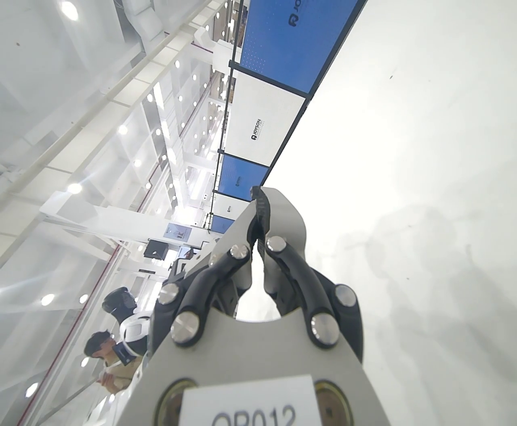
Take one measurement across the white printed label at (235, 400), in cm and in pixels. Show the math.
Actual size: about 3.5 cm
Endpoints: (182, 400), (316, 400)
Size in pixels = 316 - 182 = 134 px
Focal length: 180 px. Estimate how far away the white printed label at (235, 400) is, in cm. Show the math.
Distance = focal length * actual size / size in pixels = 180 * 3.5 / 134 = 4.7 cm
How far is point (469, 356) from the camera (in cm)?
8.0
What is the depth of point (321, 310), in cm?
6.4
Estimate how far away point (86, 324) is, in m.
3.912
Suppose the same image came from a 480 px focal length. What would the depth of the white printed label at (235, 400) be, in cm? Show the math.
Distance = focal length * actual size / size in pixels = 480 * 3.5 / 134 = 12.5 cm
